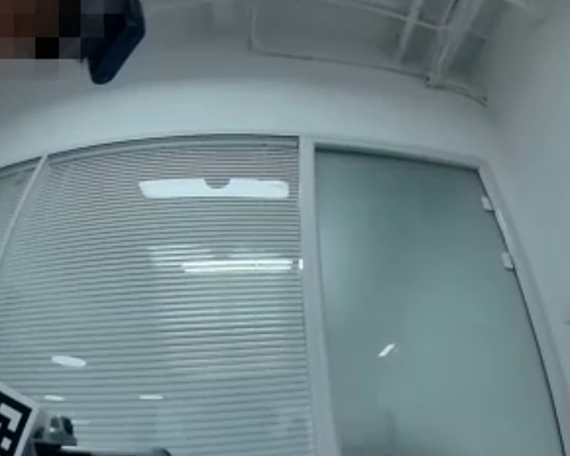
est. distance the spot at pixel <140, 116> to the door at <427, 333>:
1558 mm.
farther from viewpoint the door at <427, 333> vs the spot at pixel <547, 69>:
The spot at pixel <547, 69>.
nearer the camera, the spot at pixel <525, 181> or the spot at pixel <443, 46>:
The spot at pixel <525, 181>.
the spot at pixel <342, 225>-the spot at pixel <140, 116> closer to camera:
The spot at pixel <342, 225>.
